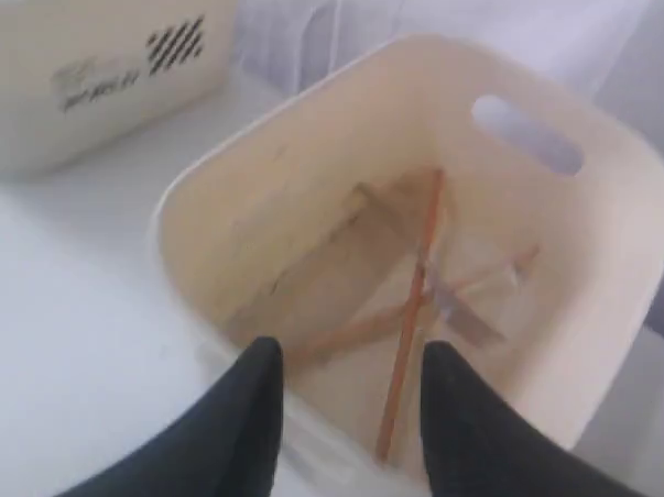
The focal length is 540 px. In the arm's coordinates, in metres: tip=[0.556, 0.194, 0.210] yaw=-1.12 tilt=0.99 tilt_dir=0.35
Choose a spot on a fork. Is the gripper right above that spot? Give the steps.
Fork: pixel (460, 309)
Going straight down, the gripper lands: below the picture
Error right in the picture ≈ 0.117 m
Error up in the picture ≈ 0.138 m
Picture right, in the arm's axes = (cos(yaw), sin(yaw)) = (cos(-1.12), sin(-1.12)) = (0.436, -0.900)
Picture up, in the arm's axes = (-sin(yaw), cos(yaw)) = (0.900, 0.436)
Move = error right × picture right + error up × picture up = 0.117 × (0.436, -0.900) + 0.138 × (0.900, 0.436) = (0.175, -0.045) m
New position = tip + move = (0.556, 0.194) + (0.175, -0.045) = (0.731, 0.149) m
Distance to move = √(0.175² + (-0.045)²) = 0.181 m
Lined up (within 0.02 m)? 0.181 ≥ 0.02, so no
